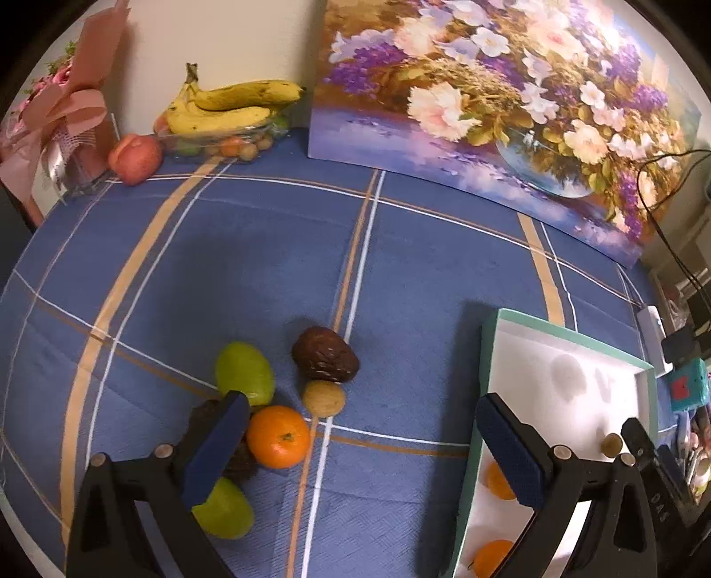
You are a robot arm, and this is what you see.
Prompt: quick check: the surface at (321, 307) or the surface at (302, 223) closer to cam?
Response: The surface at (321, 307), I think.

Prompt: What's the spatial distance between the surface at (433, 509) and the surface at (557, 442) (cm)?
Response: Straight line: 12.8 cm.

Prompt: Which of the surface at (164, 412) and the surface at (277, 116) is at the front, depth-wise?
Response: The surface at (164, 412), by the look of it.

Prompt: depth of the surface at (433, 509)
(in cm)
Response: Roughly 14.8 cm from the viewpoint.

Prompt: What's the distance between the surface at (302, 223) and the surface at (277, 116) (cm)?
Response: It's about 18.3 cm.

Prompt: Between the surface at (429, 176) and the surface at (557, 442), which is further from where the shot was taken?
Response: the surface at (429, 176)

